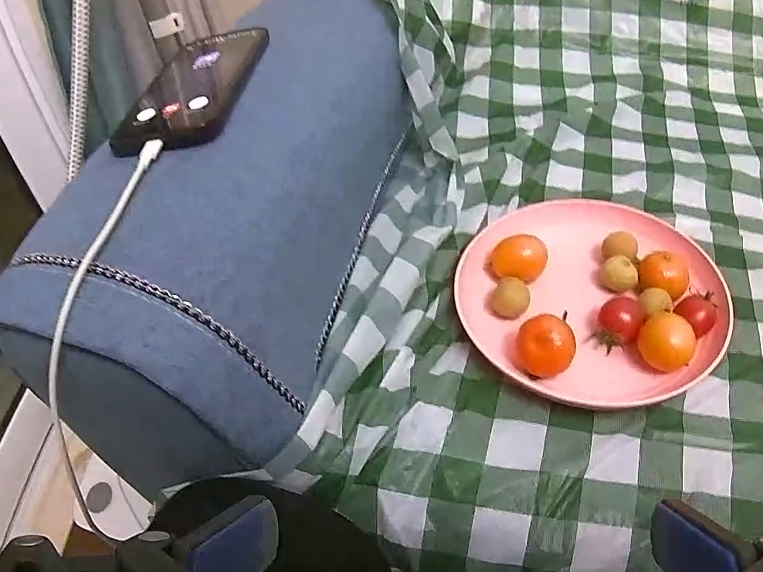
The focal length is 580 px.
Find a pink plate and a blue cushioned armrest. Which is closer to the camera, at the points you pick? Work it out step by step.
Pink plate: at (570, 229), depth ≈ 44.8 cm
Blue cushioned armrest: at (210, 302), depth ≈ 25.4 cm
Comparison: 25.4 < 44.8
Closer to the camera: blue cushioned armrest
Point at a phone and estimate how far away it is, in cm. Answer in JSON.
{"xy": [188, 100], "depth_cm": 30.6}
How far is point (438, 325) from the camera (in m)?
0.39
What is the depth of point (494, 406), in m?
0.36
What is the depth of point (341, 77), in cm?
39.1
